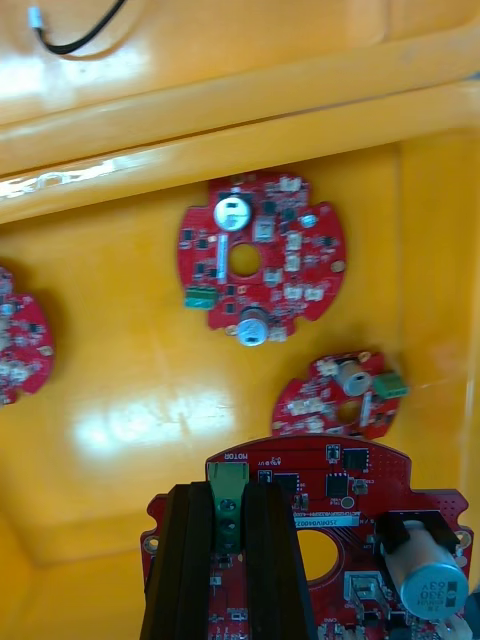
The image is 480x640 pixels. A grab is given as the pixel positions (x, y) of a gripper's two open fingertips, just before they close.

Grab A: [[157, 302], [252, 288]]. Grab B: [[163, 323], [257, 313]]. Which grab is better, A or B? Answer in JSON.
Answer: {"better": "A", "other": "misses"}

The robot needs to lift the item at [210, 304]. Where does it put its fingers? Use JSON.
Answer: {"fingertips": [[203, 319], [204, 269]]}

